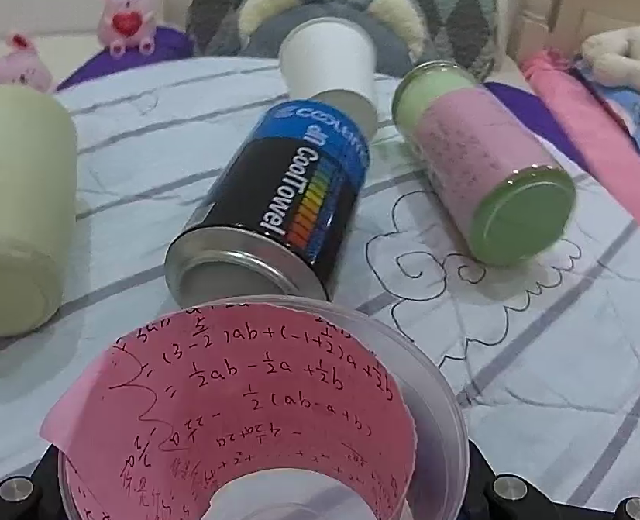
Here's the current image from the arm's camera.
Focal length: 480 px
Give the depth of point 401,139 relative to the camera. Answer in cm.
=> ~33.4 cm
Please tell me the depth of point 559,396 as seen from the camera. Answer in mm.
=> ~188 mm
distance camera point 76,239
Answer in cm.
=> ~21.7 cm
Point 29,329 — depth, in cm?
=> ~17.2 cm
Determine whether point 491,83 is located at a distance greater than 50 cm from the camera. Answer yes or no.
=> Yes
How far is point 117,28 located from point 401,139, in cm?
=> ~67.0 cm
